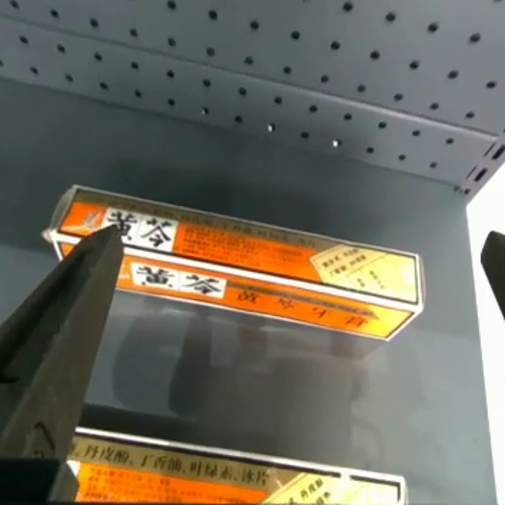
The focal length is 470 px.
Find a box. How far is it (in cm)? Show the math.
Pixel: (232, 263)
Endpoints: (49, 227), (422, 302)
Size in pixels = √((422 - 49)² + (302 - 227)²) = 380 px
Real size ≈ 19.4 cm
Distance = focal length · real size / size in pixels = 470 · 19.4 / 380 = 24.0 cm
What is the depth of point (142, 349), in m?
0.258
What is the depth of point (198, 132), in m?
0.342
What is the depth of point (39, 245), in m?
0.277
